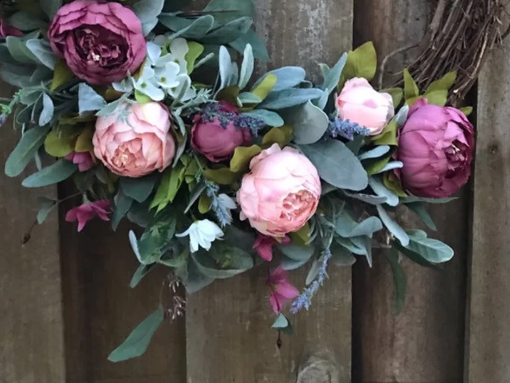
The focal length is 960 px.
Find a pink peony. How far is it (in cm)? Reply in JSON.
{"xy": [98, 39], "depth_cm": 79.1}
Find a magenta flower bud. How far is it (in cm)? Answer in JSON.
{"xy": [435, 150], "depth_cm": 87.1}
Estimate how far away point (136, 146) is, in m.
0.812
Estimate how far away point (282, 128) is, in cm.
87.5
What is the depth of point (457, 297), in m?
1.051
